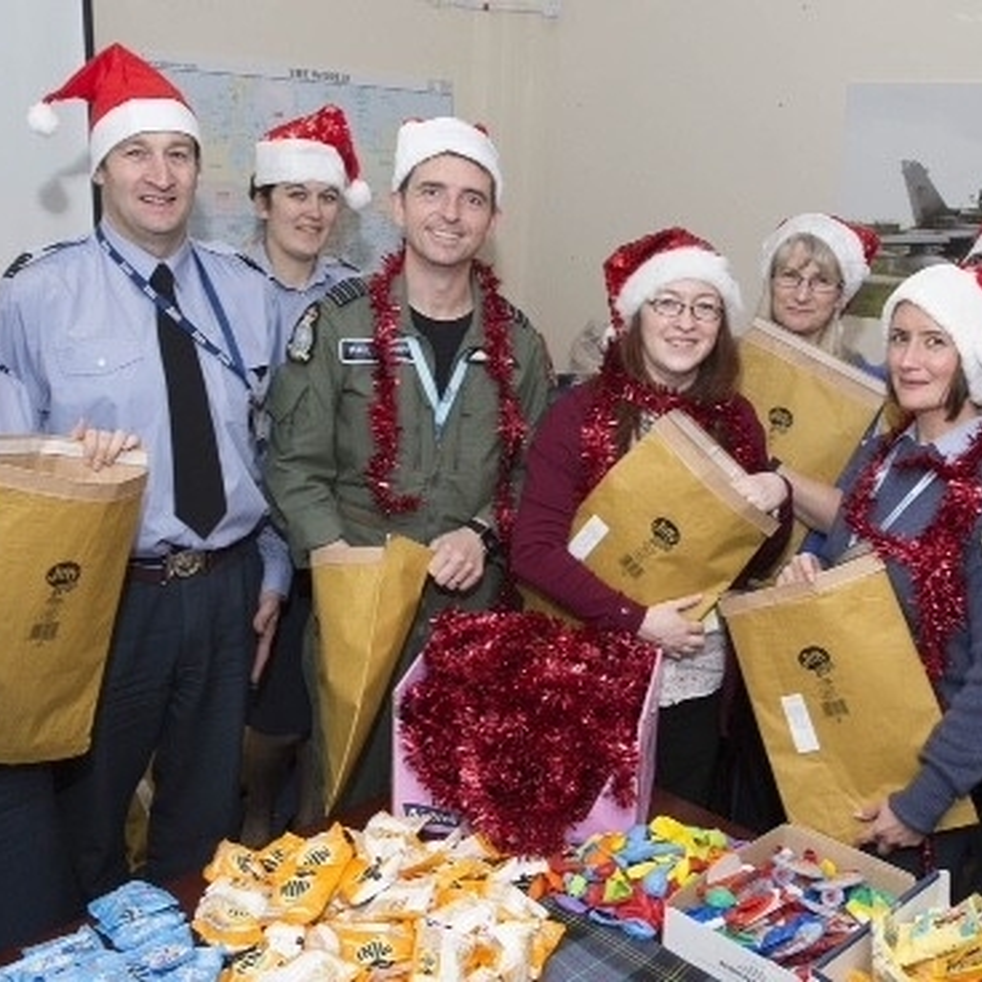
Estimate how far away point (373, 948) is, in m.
1.359
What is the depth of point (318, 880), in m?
1.477
